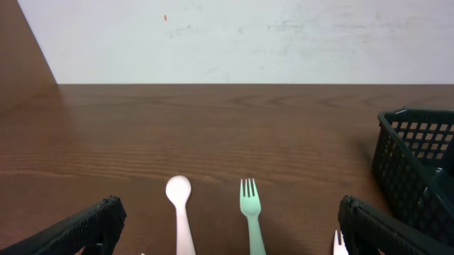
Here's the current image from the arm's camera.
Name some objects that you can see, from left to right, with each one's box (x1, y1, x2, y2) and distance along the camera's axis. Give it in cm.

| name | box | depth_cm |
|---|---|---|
| green fork | [240, 178, 266, 255] | 28.6 |
| dark green plastic basket | [372, 108, 454, 246] | 32.1 |

